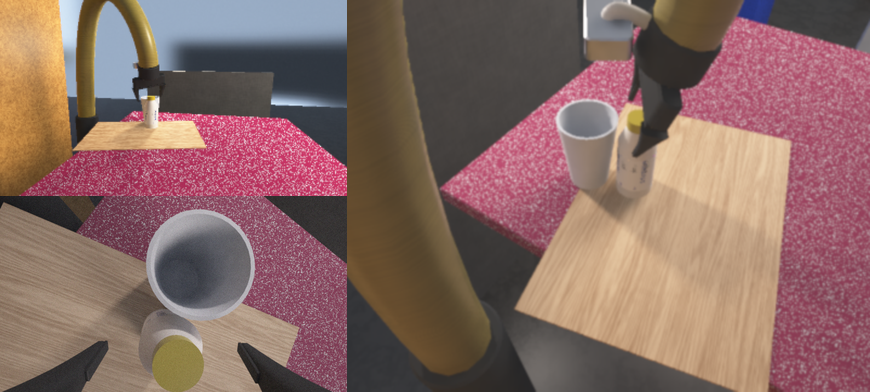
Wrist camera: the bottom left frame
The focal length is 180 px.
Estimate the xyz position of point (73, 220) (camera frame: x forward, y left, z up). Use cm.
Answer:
(36.3, 20.2, 14.8)

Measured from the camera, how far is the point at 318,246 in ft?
0.827

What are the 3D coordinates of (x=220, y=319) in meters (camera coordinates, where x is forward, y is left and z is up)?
(0.229, -0.060, -0.033)

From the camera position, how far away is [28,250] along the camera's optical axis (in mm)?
201

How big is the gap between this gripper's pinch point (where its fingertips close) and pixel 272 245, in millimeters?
210

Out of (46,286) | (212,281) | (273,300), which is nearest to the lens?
(212,281)

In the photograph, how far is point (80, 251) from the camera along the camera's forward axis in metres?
0.209

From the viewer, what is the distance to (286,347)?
240 millimetres

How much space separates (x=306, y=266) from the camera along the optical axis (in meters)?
0.249

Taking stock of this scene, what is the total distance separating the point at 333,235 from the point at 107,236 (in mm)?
691

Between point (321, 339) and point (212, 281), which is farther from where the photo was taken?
point (321, 339)

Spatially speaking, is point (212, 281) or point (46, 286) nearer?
point (212, 281)

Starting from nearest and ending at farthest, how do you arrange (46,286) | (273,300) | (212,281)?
1. (212,281)
2. (46,286)
3. (273,300)

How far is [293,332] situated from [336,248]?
1.858ft

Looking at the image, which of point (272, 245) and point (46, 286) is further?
point (272, 245)

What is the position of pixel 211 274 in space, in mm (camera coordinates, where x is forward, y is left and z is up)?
(187, -39, 20)

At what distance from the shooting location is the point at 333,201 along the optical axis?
0.481 m

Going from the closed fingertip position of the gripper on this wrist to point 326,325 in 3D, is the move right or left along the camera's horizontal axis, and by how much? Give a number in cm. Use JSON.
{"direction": "right", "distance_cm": 21.4}

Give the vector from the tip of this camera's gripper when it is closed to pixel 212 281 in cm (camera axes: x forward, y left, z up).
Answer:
(6.8, -4.0, 4.6)

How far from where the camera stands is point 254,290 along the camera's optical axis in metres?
0.239

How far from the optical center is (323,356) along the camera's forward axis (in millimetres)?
250

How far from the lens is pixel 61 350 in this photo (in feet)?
0.670

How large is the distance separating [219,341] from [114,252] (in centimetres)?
16.9

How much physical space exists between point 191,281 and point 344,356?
245 millimetres

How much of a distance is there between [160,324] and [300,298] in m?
0.218

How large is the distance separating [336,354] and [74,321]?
0.349 metres

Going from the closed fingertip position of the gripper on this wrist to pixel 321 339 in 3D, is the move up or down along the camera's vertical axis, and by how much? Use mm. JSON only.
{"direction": "down", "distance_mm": 31}
